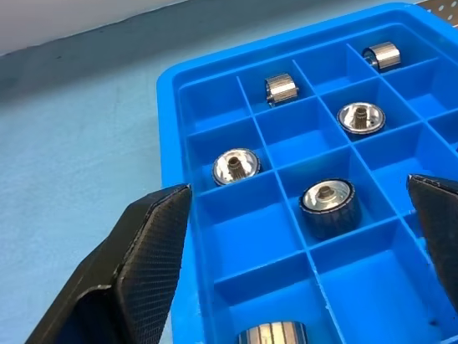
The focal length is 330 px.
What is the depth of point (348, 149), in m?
0.23
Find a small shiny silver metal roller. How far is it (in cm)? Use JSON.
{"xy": [383, 55], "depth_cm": 29.5}
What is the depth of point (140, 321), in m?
0.07
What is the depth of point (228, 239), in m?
0.23
